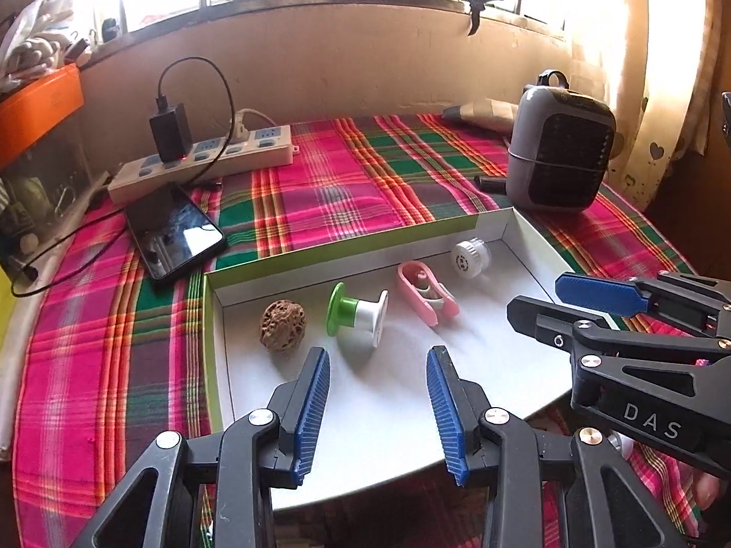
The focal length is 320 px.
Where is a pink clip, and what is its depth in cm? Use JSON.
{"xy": [425, 299], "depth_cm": 20.6}
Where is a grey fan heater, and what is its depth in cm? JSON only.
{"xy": [559, 149], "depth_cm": 24.8}
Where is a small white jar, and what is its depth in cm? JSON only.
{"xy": [466, 251], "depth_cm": 22.0}
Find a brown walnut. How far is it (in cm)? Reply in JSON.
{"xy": [282, 325], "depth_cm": 17.1}
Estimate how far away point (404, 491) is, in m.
0.136
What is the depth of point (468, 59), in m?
0.466
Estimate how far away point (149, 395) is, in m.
0.158
